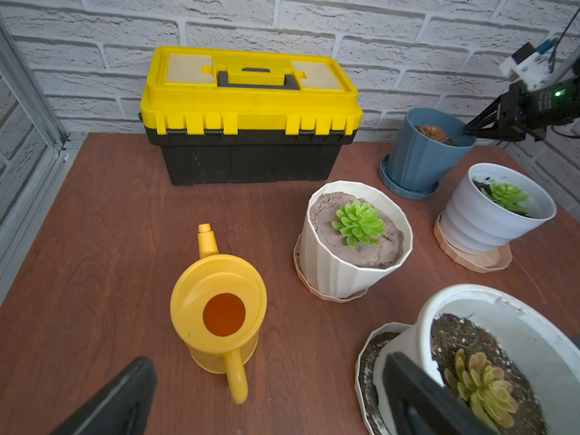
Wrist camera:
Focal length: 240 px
which one is more distant the table at pixel x=99, y=226 or pixel x=243, y=304
Answer in a sentence.

The farther one is the table at pixel x=99, y=226.

Locate the yellow watering can with one point.

x=199, y=286

At what distance from the camera does pixel x=488, y=21 appear? Answer in a sentence.

The camera is 55.7 cm from pixel x=488, y=21.

Is pixel x=208, y=351 nearer to the camera than pixel x=511, y=33, or the other way round? Tell me briefly.

pixel x=208, y=351

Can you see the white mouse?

No

Locate the toolbox and estimate the distance from the camera (centimetres).

x=248, y=150, 43.8 cm

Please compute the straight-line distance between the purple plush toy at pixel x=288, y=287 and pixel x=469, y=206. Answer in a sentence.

I can't answer that: there isn't a purple plush toy in the photo.

